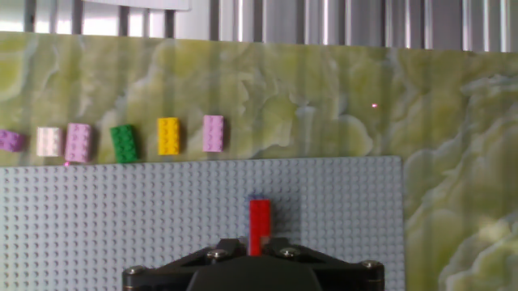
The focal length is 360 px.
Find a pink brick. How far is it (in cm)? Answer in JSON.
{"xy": [212, 132], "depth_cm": 31.7}
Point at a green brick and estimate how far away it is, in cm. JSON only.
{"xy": [125, 143], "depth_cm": 30.9}
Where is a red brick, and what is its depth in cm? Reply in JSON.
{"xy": [259, 225], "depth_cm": 28.7}
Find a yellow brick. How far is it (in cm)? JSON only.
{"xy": [168, 135], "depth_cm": 31.3}
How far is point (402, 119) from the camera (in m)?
0.341
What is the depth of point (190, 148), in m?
0.324
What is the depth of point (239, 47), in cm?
33.0
